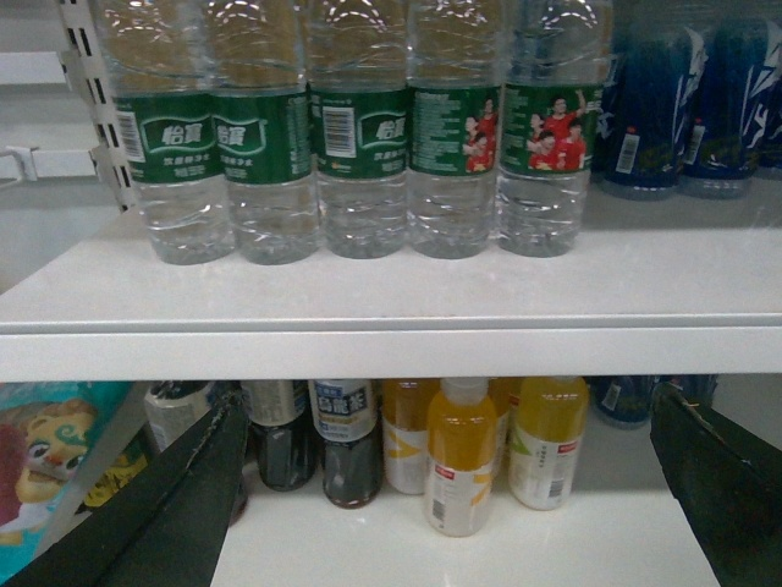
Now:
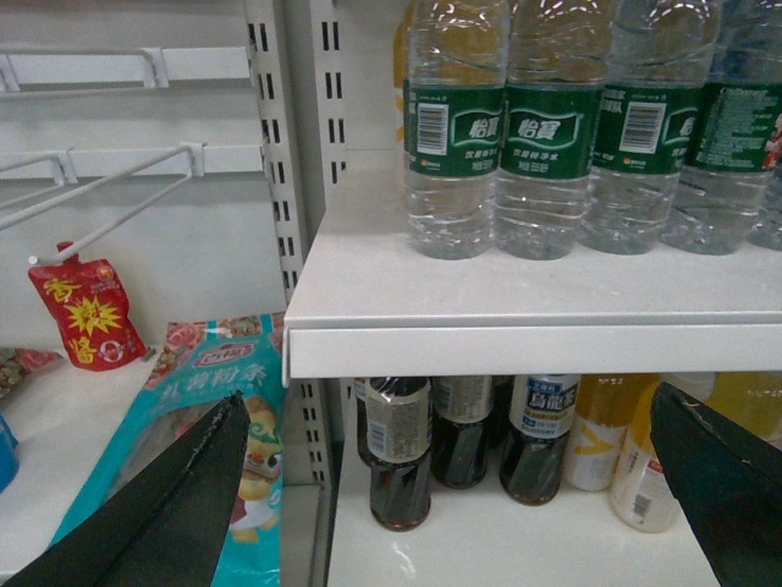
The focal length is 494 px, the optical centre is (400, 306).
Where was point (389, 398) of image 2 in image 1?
[158, 401]
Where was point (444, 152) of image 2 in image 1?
[142, 159]
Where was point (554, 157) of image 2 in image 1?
[248, 162]
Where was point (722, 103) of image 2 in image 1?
[418, 106]
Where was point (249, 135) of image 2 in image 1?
[85, 139]
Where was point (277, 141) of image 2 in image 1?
[116, 145]
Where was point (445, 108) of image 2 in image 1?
[131, 115]
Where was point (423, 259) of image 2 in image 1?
[156, 265]
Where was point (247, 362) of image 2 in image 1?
hidden
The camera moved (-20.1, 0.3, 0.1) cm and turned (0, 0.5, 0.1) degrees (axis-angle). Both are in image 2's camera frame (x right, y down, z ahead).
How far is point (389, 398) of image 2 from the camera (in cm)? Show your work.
In image 1: (158, 401)
Lens distortion: small
Without the rotation = (158, 401) rotated by (0, -0.5, -0.1) degrees = (153, 402)
Shift in x = 153 - 389 = -236 px
Pixels from centre = 153 - 400 = -247 px
Depth = (focal length · move right - pixels from centre · move ahead) / shift = (494 · (-20.1) - (-247) · 0.1) / (-236) = (-9929.4 - (-24.7)) / (-236) = -9904.7 / (-236) = 42.0 cm
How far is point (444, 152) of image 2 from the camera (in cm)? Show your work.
In image 1: (142, 159)
Lens distortion: small
Without the rotation = (142, 159) rotated by (0, -0.5, -0.1) degrees = (136, 159)
Shift in x = 136 - 444 = -308 px
Pixels from centre = 136 - 400 = -264 px
Depth = (focal length · move right - pixels from centre · move ahead) / shift = (494 · (-20.1) - (-264) · 0.1) / (-308) = (-9929.4 - (-26.4)) / (-308) = -9903 / (-308) = 32.2 cm
